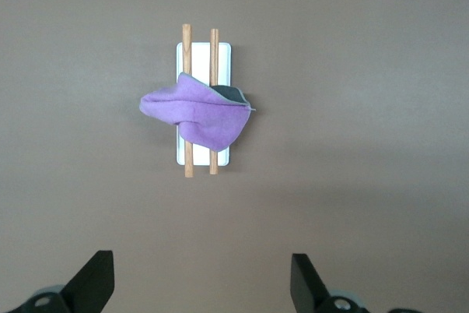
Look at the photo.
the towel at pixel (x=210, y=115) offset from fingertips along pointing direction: 0.33 m
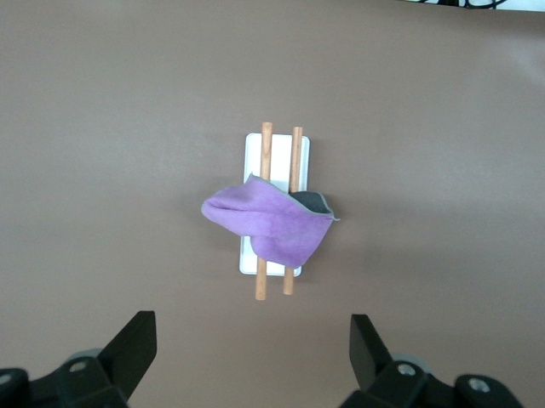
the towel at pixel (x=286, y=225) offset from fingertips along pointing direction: 0.28 m
